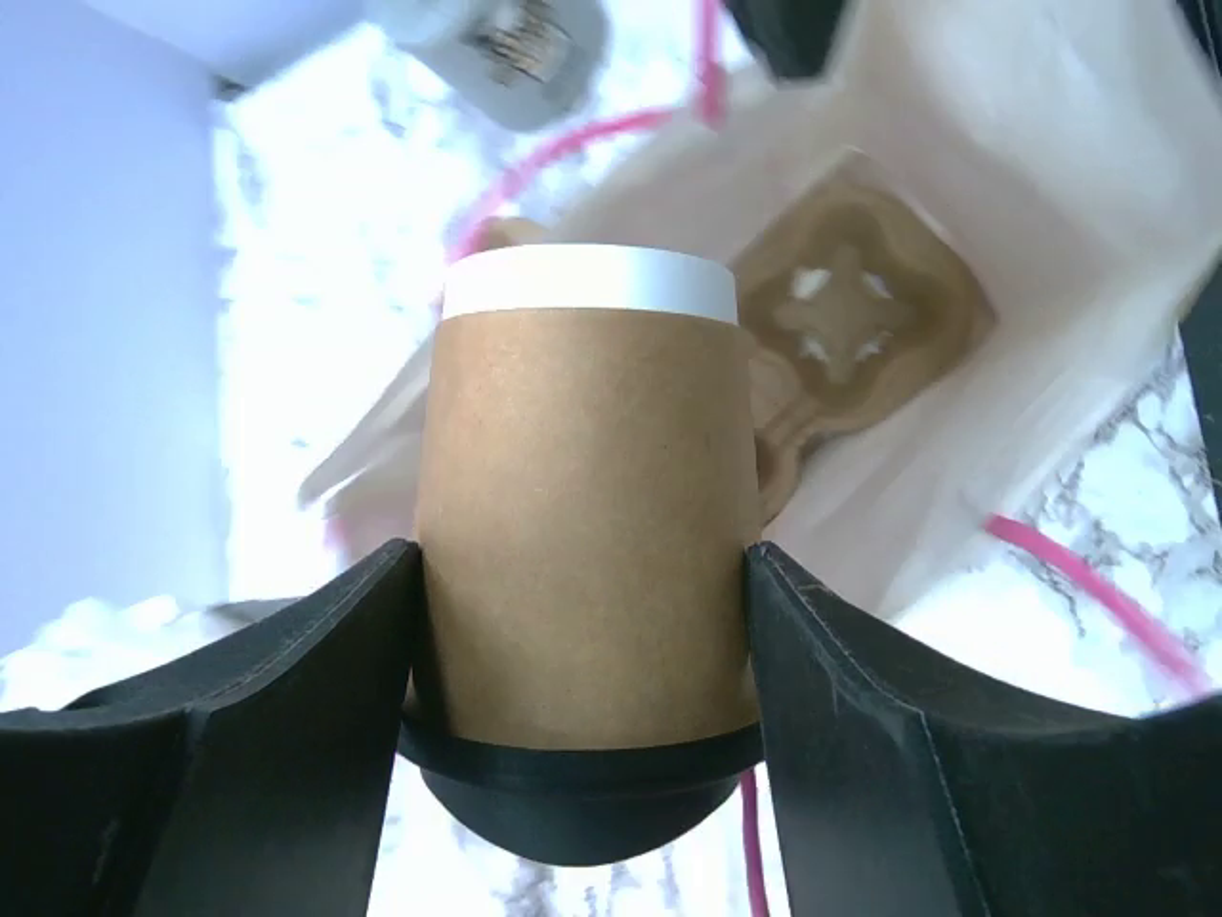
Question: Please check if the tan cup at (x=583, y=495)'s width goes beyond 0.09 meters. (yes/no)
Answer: no

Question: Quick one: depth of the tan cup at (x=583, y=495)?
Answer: Its depth is about 4.7 inches.

